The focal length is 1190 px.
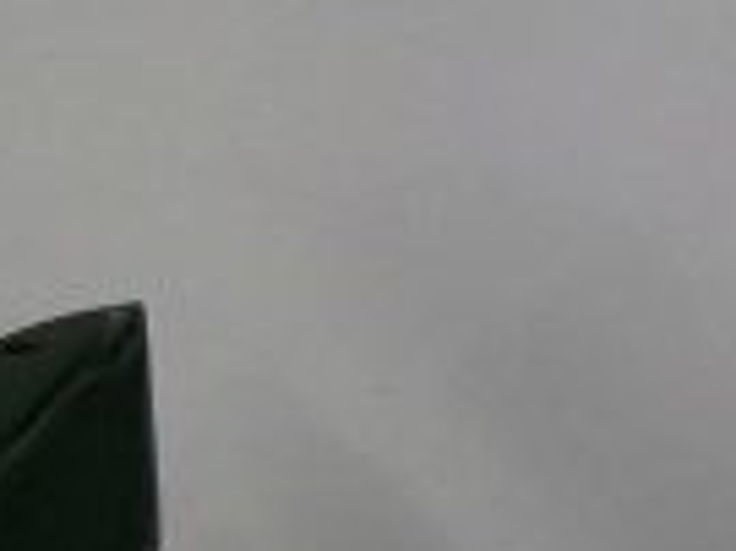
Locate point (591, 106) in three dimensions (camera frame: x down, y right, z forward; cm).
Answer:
(-2.7, 3.5, 18.3)

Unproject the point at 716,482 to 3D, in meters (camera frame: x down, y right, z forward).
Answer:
(0.025, 0.042, 0.139)

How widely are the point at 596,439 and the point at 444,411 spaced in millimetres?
20

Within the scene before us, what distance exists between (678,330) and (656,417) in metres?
0.014

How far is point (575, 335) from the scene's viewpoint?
0.511 ft

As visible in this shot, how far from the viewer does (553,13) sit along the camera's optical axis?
199mm

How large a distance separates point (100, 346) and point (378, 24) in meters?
0.128

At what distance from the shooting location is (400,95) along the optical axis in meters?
0.190

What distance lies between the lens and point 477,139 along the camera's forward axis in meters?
0.182

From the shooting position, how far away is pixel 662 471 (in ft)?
0.462

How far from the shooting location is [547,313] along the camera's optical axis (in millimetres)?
159

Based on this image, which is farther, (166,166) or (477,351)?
(166,166)

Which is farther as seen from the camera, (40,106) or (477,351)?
(40,106)

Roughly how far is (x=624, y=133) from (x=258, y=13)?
69 millimetres

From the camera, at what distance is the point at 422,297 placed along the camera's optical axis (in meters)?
0.164

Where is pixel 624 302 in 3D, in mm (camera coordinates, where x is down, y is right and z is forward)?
(4, 35, 158)

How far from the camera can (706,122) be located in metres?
0.178

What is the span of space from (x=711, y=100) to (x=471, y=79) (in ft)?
0.126

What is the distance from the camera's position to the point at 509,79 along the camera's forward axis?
0.190 meters

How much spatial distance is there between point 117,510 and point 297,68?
12.4 cm
